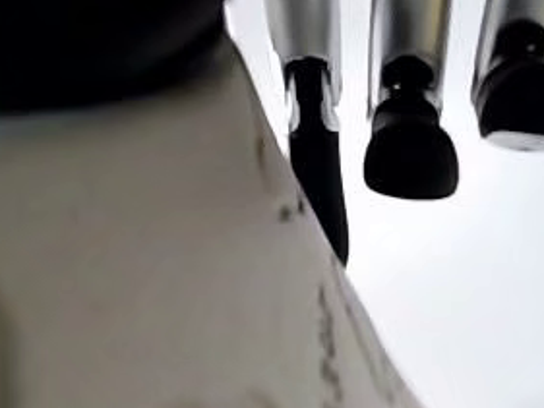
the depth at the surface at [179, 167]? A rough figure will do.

Looks like 7 cm.

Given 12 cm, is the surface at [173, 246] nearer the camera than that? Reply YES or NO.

YES

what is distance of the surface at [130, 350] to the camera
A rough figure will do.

Close to 7 cm.

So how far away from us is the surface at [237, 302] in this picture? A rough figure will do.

About 7 cm from the camera.

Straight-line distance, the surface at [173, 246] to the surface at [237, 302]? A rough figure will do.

I get 1 cm.

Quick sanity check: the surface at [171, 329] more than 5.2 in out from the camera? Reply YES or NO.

NO

